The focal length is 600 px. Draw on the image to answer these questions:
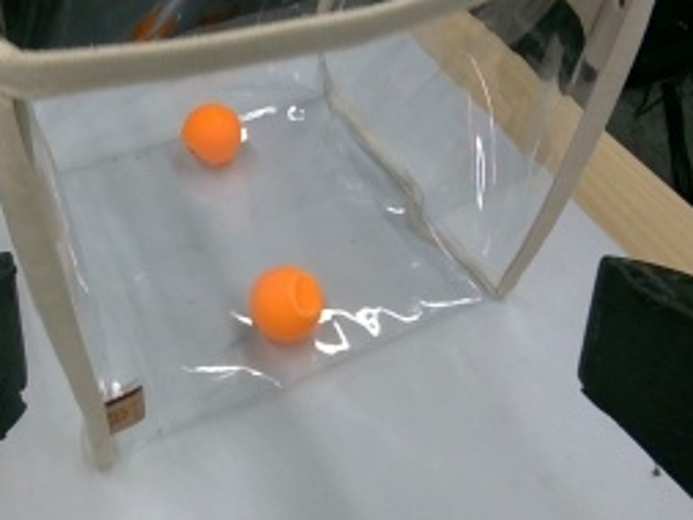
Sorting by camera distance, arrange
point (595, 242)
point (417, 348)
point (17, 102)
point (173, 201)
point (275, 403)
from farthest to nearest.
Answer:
1. point (595, 242)
2. point (173, 201)
3. point (417, 348)
4. point (275, 403)
5. point (17, 102)

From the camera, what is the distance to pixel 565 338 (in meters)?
0.363

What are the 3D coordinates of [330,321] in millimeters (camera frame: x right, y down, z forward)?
(-10, 35, 343)

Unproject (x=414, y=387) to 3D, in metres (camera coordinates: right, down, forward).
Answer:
(0.035, 0.068, 0.330)

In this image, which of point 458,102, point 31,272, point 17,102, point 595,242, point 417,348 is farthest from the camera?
point 458,102

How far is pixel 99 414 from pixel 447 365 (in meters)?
0.189

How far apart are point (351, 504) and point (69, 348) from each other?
0.164 meters

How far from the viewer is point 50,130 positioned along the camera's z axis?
0.390 meters

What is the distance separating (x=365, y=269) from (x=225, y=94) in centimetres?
17.9

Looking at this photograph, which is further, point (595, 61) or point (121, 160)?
point (121, 160)

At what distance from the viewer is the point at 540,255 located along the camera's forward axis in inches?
15.57

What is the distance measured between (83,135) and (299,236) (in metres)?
0.171

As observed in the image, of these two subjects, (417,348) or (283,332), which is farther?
(417,348)

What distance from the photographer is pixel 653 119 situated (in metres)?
1.532

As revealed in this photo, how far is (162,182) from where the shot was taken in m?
0.381

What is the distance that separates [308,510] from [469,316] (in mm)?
145

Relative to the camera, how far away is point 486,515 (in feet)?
0.978

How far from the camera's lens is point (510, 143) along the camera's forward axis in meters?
0.454

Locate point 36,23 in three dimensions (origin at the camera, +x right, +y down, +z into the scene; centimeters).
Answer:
(-15.5, -12.0, 27.5)

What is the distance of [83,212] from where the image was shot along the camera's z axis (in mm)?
358

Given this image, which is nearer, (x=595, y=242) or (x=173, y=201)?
(x=173, y=201)

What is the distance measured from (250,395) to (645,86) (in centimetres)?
158.9

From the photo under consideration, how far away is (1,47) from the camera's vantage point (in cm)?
11.5
